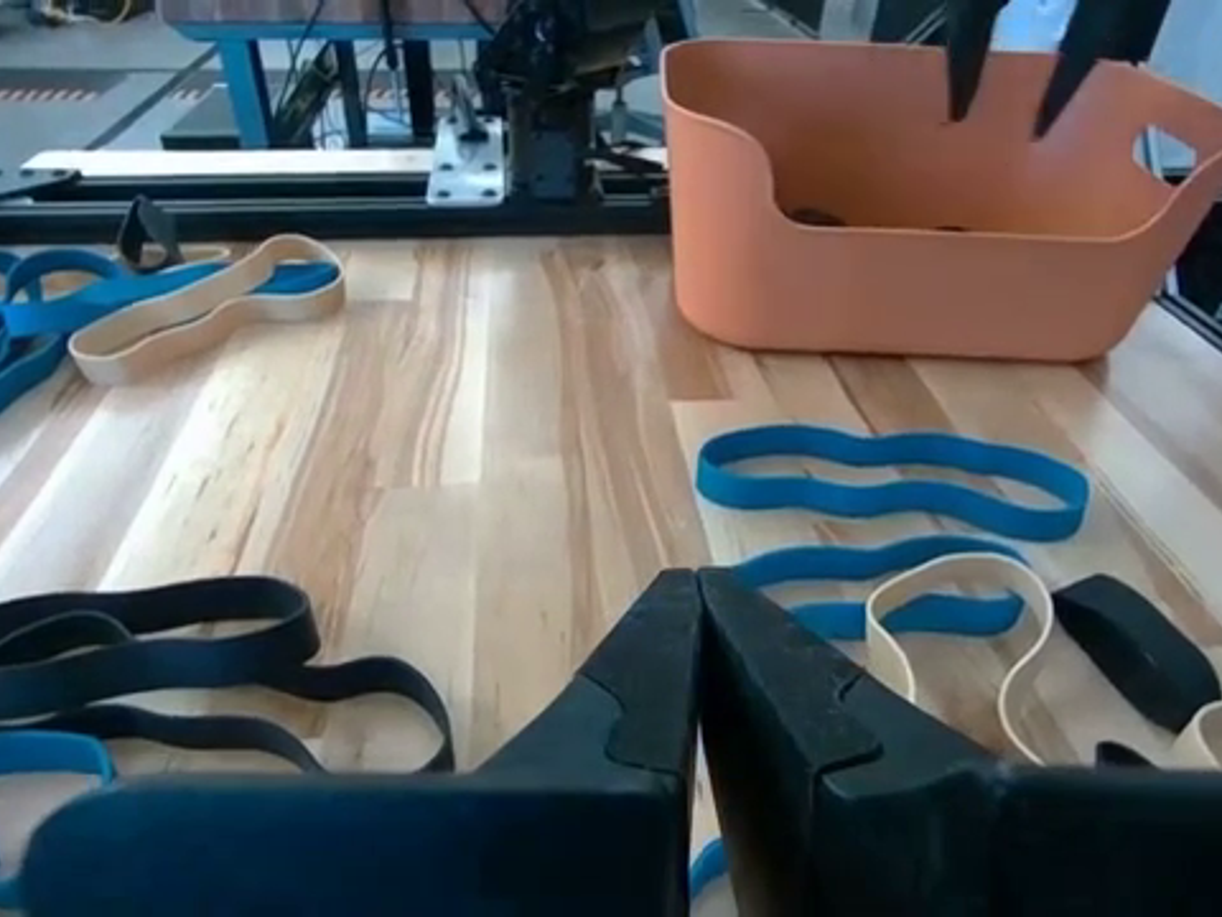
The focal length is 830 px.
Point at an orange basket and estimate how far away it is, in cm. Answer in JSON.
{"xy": [1004, 245], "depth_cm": 39.0}
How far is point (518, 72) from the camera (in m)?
0.51
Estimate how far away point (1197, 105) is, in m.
0.42
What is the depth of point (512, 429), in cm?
37.7
